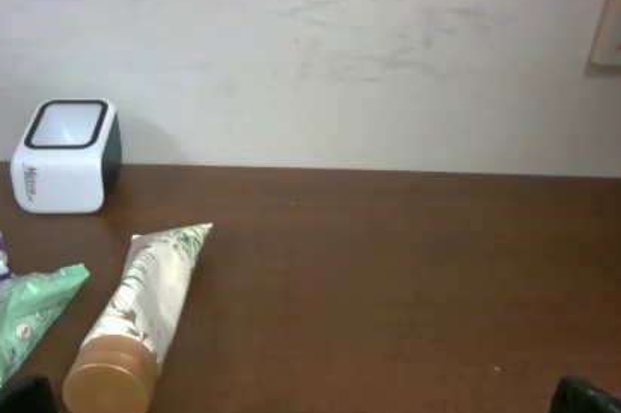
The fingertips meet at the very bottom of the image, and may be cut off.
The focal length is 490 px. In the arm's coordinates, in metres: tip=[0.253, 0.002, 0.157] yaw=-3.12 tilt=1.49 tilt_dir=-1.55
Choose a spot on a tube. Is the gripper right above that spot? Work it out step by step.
Tube: at (112, 377)
Going straight down, the gripper lands: below the image
Gap right in the image: about -0.100 m
Gap up in the image: about 0.126 m
Image right, in the arm's axes = (cos(yaw), sin(yaw)) = (cos(-3.12), sin(-3.12)) = (-1.000, -0.022)
Image up, in the arm's axes = (-sin(yaw), cos(yaw)) = (0.022, -1.000)
Move = gap right * image right + gap up * image up = -0.100 * (-1.000, -0.022) + 0.126 * (0.022, -1.000) = (0.103, -0.124) m
Goal = tip + move = (0.253, 0.002) + (0.103, -0.124) = (0.356, -0.122) m
Length of the move = sqrt(0.103^2 + (-0.124)^2) = 0.161 m
Lined up (within 0.02 m)? 0.161 >= 0.02, so no
